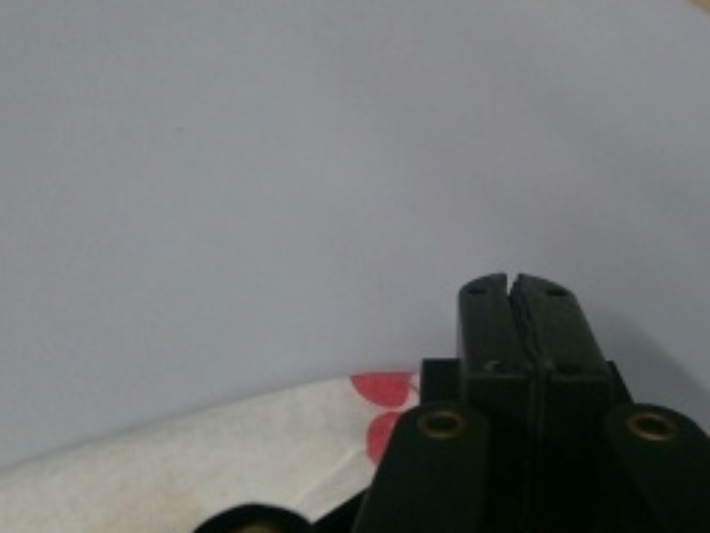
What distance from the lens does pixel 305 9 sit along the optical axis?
0.624 feet

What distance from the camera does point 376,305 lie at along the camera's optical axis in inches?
5.52

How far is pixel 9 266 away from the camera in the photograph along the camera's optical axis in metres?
0.169

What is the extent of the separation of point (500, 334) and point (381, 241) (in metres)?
0.067

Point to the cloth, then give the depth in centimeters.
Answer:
[136, 520], 12.7 centimeters

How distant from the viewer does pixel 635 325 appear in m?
0.124

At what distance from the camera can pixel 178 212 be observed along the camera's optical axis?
0.541 ft

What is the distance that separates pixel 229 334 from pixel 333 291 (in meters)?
0.025

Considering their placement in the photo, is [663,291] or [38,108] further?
[38,108]

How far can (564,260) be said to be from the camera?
0.442ft

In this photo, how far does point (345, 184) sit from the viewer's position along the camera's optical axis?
15.8 centimetres

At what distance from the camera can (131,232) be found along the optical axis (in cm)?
16.5

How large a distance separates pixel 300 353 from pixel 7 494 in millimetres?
66

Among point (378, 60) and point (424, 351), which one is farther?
point (378, 60)

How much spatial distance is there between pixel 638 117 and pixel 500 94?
36 mm

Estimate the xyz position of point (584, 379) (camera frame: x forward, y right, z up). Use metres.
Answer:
(0.071, 0.028, -0.014)

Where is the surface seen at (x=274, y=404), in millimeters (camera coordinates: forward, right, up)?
(130, -16, -29)

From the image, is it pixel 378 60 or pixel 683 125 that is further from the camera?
pixel 378 60
